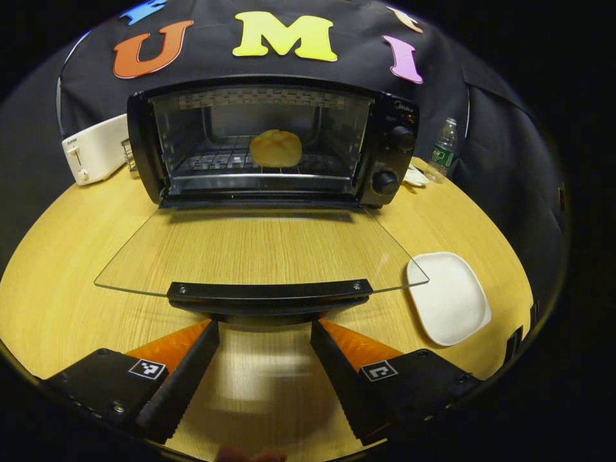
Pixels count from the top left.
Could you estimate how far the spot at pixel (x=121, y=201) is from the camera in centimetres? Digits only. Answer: 22.7
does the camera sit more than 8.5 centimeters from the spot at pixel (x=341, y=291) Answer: Yes.
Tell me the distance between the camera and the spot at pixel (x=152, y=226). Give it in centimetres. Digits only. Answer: 19.8
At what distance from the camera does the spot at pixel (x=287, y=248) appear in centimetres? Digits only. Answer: 20.3
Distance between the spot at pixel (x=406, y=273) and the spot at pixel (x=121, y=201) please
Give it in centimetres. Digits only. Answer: 42.0
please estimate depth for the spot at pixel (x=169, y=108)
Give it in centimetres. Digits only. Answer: 15.6
